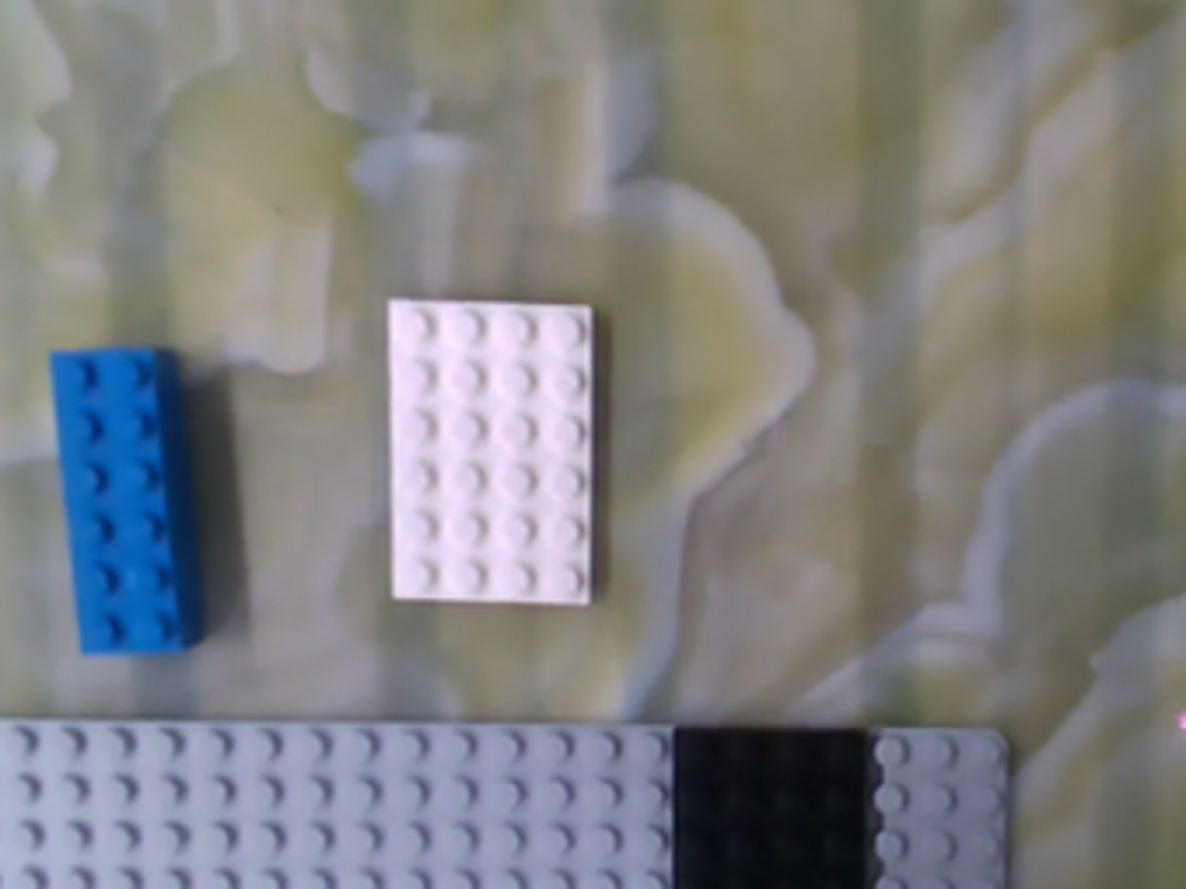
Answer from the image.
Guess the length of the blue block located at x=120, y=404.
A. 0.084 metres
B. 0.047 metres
B.
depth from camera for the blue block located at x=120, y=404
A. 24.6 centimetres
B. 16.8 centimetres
A.
